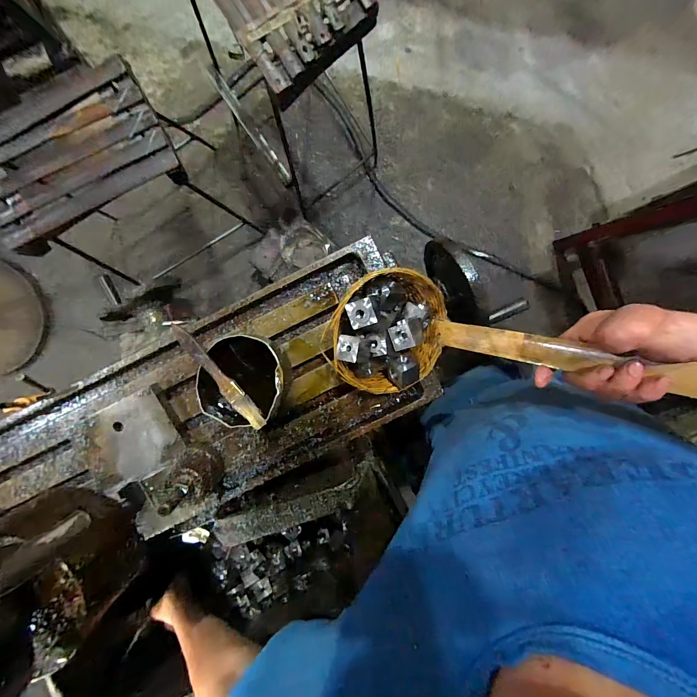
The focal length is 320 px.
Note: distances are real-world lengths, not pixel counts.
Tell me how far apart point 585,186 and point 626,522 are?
1.411 meters

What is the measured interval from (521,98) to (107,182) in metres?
1.482

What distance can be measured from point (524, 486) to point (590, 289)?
4.215 ft

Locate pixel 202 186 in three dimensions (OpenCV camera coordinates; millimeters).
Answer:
(-598, -665, 1322)

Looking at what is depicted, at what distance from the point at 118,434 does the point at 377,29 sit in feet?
5.033

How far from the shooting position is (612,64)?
1.212 m

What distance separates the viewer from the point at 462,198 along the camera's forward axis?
1.273 meters

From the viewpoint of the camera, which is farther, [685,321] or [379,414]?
[379,414]

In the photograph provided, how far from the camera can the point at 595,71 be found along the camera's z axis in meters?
1.241

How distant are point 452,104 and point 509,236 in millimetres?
536

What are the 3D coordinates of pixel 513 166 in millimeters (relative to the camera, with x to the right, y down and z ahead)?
(630, -694, 1232)

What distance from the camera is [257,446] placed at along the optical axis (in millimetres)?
414

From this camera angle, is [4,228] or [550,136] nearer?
[4,228]

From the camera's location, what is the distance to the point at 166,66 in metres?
1.272

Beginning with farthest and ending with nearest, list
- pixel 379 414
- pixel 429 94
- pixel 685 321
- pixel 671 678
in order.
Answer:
pixel 429 94
pixel 379 414
pixel 685 321
pixel 671 678

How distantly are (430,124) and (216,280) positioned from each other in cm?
101.0

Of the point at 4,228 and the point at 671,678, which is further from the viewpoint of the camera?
the point at 4,228

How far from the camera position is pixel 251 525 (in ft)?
1.413

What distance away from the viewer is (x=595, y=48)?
120.8cm

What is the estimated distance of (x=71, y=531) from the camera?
0.616ft

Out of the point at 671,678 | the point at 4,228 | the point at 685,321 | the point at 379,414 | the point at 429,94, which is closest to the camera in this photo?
the point at 671,678

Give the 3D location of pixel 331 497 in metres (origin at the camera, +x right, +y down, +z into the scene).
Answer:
(-0.023, 0.202, 0.436)

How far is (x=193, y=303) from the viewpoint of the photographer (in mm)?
1316
